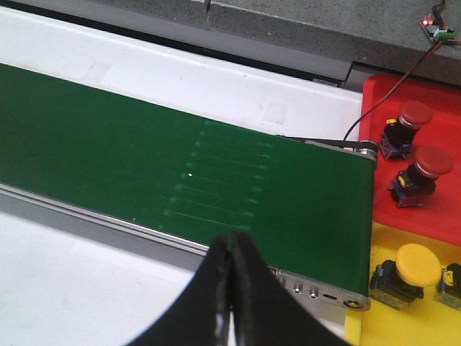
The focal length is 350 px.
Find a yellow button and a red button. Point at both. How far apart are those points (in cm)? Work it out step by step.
Yellow button: pixel (418, 266), depth: about 30.3 cm
Red button: pixel (415, 112), depth: about 41.6 cm
Difference in the image plane: about 15.7 cm
Depth difference = 41.6 - 30.3 = 11.3 cm
Total distance = sqrt(difference in the image plane^2 + depth difference^2) = sqrt(15.7^2 + 11.3^2) = 19.3 cm
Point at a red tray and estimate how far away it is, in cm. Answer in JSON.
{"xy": [436, 220], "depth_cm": 41.7}
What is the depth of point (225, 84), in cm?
54.5
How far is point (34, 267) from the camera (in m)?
0.363
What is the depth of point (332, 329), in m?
0.344
